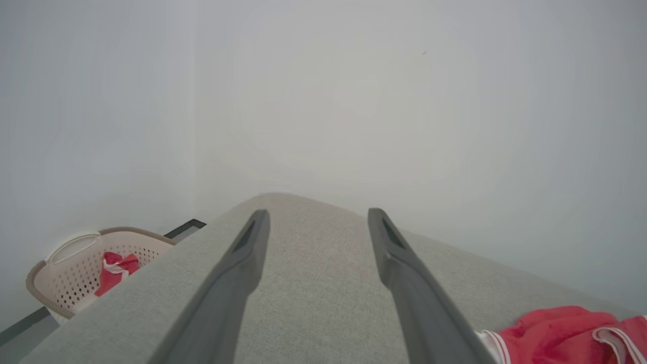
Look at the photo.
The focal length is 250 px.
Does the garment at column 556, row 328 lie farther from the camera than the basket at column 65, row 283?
No.
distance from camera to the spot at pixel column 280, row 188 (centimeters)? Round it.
I'd estimate 73 cm.
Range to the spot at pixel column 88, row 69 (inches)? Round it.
It's roughly 18 in from the lens.
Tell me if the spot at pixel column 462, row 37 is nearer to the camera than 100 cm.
Yes.
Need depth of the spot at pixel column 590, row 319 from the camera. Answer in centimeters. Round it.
25 cm from the camera.
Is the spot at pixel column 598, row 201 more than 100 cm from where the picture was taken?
No.
